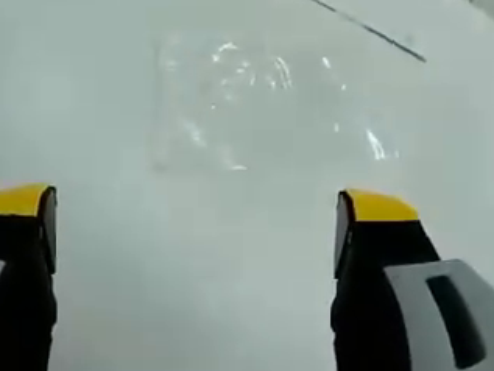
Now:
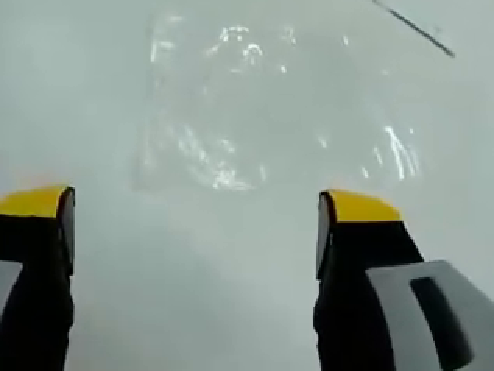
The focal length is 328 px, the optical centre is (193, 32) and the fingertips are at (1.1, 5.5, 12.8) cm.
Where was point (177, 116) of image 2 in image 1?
[184, 127]
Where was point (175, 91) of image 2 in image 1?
[180, 104]
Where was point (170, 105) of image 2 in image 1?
[177, 117]
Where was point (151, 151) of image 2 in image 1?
[163, 159]
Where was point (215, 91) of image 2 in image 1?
[215, 104]
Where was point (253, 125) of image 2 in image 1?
[249, 128]
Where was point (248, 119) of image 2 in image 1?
[244, 123]
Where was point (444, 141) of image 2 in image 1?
[423, 139]
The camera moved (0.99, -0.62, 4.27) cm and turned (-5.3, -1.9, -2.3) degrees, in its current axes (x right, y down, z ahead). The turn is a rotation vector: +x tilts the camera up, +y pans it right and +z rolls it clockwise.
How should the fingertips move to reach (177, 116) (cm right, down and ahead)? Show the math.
Same point in image 1: (184, 127)
Lens distortion: small
Without the rotation = (184, 127) rotated by (5.3, 1.9, 2.3) degrees = (192, 95)
Disparity in y = 95 − 116 = -21 px
Pixels from centre = 95 − 32 = 63 px
Depth = (focal length × move down − pixels from centre × move ahead) ÷ disparity = (328 × (-0.62) − 63 × 4.27) ÷ (-21) = (-203.36 − 269.01) ÷ (-21) = -472.37 ÷ (-21) = 22.5 cm
Right of the camera ≈ -1.1 cm
Down from the camera ≈ 6.0 cm
Offset = (right, down, depth) − fingertips = (-1.1, 6.0, 22.5) − (1.1, 5.5, 12.8) = (-2.2, 0.5, 9.7) cm
Between the fingers? no
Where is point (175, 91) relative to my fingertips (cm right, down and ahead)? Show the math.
Same point in image 1: (180, 104)
Lens distortion: too large to triangulate
Depth by eye ≈ 23.4 cm
Right of the camera = (x − centre x) × depth ÷ focal length = (175 − 193) × 23.4 ÷ 328 = -1.3 cm
Down from the camera = (y − centre y) × depth ÷ focal length = (91 − 32) × 23.4 ÷ 328 = 4.2 cm
Offset = (right, down, depth) − fingertips = (-1.3, 4.2, 23.4) − (1.1, 5.5, 12.8) = (-2.4, -1.3, 10.6) cm
Between the fingers? no
